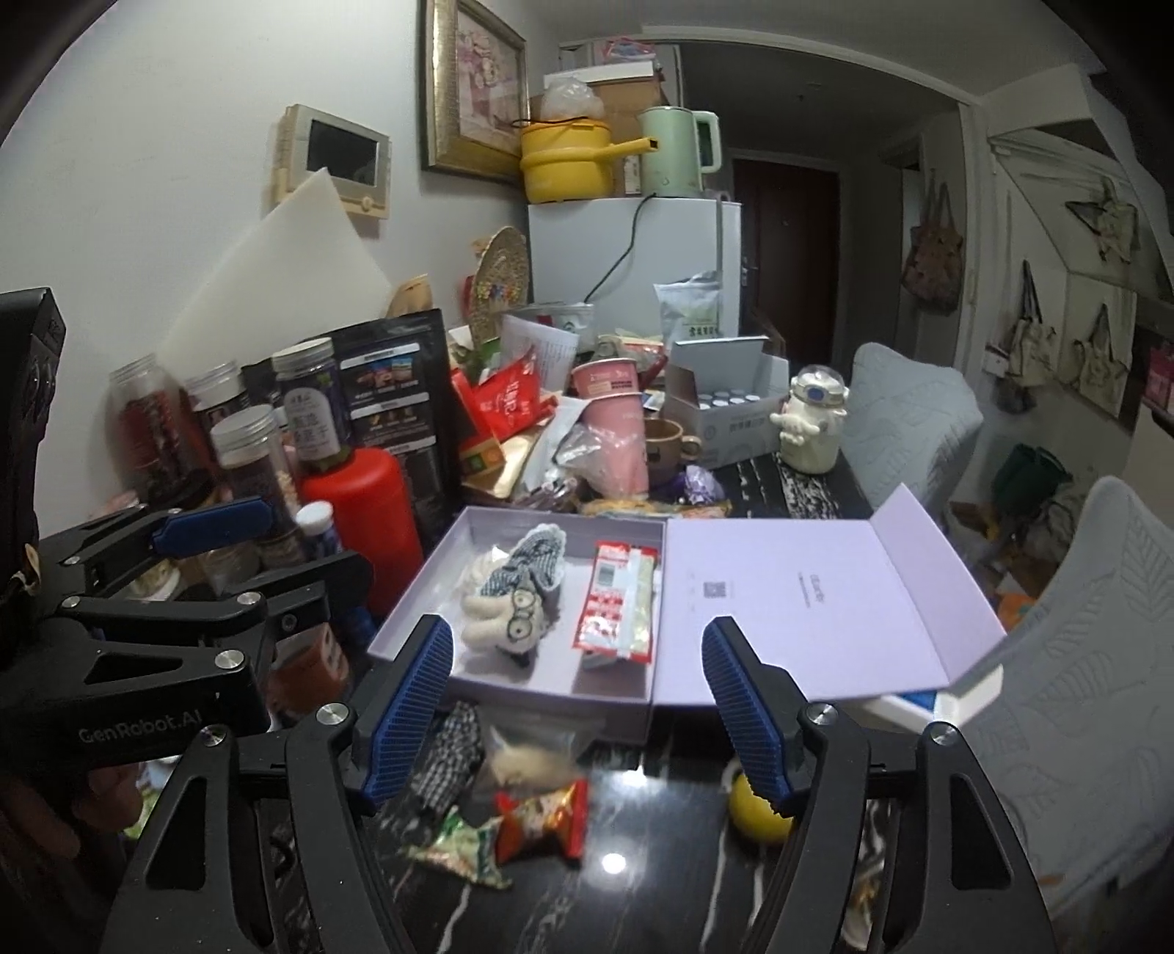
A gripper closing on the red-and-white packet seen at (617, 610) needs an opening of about 0.053 metres.
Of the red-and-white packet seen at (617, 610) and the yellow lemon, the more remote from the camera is the red-and-white packet.
